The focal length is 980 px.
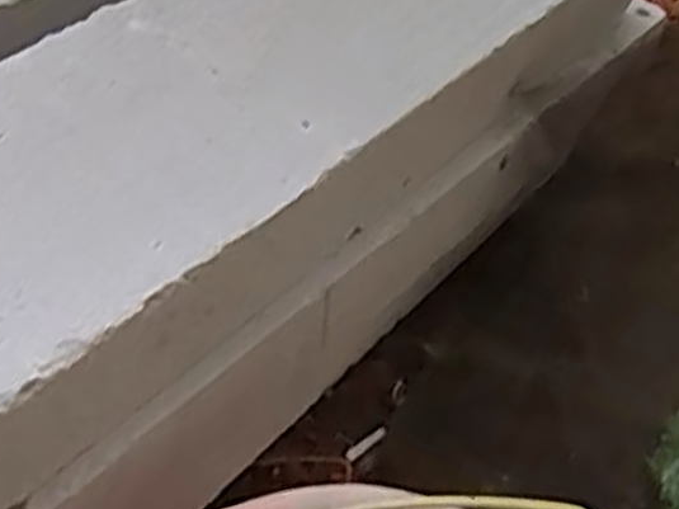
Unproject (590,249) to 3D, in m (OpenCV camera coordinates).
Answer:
(0.204, -0.004, 0.786)

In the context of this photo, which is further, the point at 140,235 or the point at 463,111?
the point at 463,111

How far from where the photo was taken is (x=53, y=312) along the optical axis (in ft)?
1.542

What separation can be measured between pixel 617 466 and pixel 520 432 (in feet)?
0.228

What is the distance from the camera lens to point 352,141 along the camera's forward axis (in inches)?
21.83

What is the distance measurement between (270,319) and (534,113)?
0.831 feet

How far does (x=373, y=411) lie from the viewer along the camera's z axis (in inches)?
27.87

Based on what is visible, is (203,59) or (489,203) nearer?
(203,59)

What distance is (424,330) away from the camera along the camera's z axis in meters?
0.741

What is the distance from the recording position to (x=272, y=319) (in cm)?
57.2

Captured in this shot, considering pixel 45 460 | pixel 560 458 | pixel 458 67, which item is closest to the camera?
pixel 45 460

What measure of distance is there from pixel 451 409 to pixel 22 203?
13.29 inches

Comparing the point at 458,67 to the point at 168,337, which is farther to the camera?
the point at 458,67

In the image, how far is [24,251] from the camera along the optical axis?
0.498 meters

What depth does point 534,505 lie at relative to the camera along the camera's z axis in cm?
49.4

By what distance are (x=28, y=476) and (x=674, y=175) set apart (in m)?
0.662

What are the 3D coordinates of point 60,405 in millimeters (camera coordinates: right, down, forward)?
(-128, 69, 463)

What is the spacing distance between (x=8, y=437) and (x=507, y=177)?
39.4 cm

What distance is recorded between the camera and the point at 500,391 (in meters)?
0.710

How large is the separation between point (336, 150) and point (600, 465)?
0.302 metres

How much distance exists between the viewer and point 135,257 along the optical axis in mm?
496

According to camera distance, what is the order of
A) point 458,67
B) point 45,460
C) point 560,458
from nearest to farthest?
point 45,460
point 458,67
point 560,458

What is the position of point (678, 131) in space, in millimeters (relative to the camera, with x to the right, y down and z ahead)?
(310, -112, 875)
